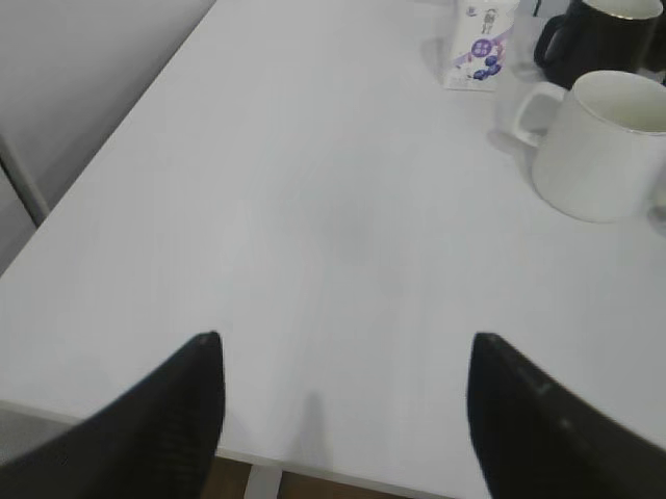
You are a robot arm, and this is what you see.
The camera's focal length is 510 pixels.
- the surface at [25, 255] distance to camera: 356 millimetres
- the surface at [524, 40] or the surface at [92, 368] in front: the surface at [92, 368]
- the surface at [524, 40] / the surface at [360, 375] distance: 483 millimetres
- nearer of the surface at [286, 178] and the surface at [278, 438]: the surface at [278, 438]
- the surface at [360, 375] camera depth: 309 millimetres
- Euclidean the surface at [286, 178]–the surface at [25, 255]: 196 millimetres
